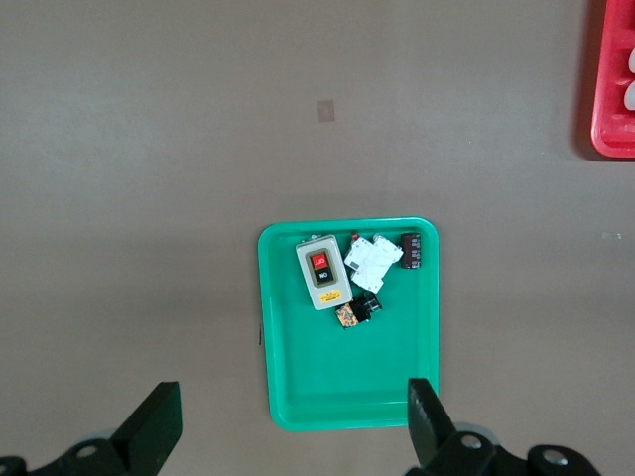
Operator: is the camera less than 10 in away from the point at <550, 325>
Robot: No
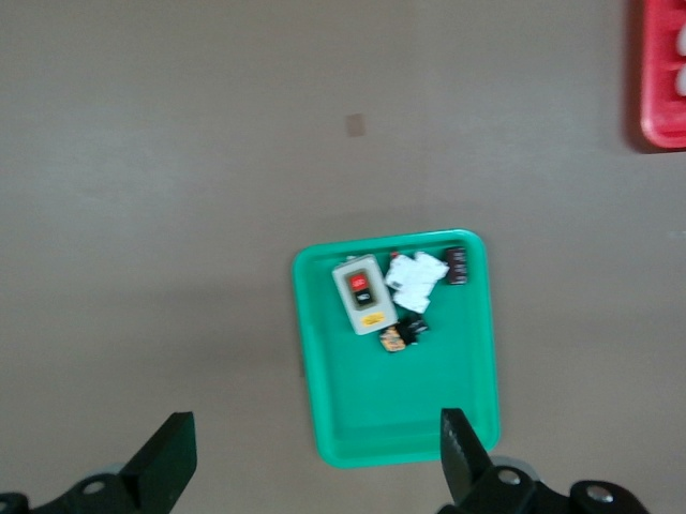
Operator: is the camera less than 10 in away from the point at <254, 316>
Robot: No
